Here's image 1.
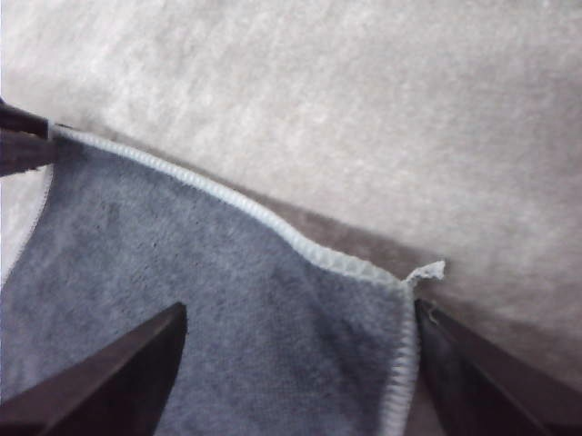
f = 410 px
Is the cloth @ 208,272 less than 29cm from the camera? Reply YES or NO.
YES
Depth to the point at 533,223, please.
12.0cm
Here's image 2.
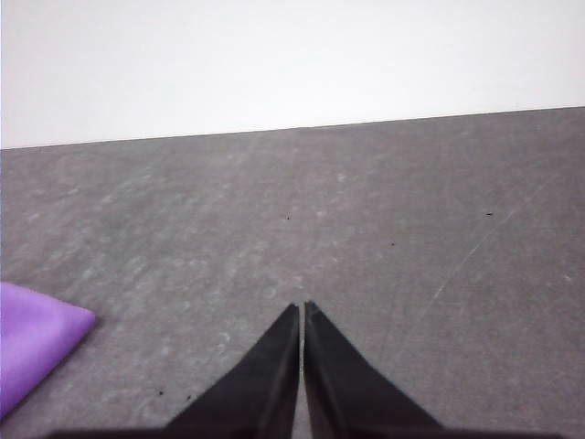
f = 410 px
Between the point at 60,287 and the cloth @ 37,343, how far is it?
11.8cm
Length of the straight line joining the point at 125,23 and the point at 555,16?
66.9cm
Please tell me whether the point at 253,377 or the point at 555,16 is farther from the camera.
the point at 555,16
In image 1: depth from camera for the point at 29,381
21.4cm
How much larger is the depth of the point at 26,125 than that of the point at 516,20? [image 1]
11.6cm
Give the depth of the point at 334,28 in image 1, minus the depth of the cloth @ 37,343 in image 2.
-15.8cm
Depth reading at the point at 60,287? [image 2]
45.4cm
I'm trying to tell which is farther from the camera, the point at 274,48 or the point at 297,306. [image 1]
the point at 274,48
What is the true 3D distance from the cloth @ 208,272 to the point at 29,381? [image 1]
12.3cm
